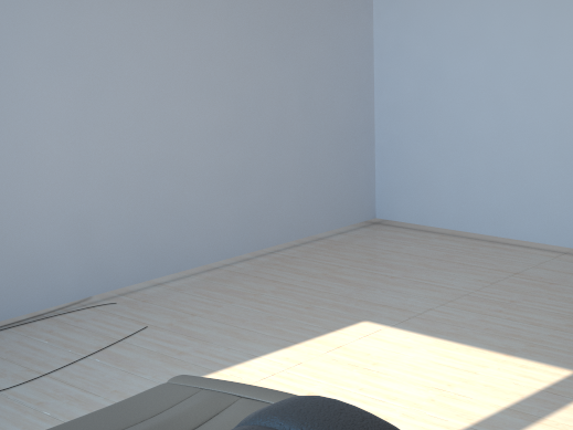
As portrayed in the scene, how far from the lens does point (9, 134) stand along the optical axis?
514 cm

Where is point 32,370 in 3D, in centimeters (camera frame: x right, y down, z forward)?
(-116, 71, 463)

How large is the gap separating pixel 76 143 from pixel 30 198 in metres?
0.40

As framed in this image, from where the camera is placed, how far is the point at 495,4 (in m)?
6.43

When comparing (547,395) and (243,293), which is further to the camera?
(243,293)

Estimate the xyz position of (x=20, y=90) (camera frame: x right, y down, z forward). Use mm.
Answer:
(-1372, -648, 5152)

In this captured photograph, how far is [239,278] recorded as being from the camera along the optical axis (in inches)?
239

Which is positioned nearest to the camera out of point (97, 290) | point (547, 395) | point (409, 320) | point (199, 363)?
point (547, 395)

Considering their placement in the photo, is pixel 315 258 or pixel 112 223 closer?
pixel 112 223

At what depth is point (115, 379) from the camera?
14.7 ft

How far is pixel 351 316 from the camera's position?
523 centimetres

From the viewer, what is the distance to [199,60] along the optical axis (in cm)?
600

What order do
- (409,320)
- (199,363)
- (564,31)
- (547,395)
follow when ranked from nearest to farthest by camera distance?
1. (547,395)
2. (199,363)
3. (409,320)
4. (564,31)

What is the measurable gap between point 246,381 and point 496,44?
3.23 m

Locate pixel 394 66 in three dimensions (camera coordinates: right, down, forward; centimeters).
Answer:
(79, -108, 710)

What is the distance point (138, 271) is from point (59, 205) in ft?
2.28

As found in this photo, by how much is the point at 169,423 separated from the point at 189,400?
0.12m

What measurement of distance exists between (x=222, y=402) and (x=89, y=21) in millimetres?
3524

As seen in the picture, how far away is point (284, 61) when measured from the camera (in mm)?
6533

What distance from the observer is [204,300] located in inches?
222

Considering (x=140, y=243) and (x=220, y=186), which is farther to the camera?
(x=220, y=186)

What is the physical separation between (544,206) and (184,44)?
2.58 m

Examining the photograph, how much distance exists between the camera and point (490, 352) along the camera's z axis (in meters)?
4.62
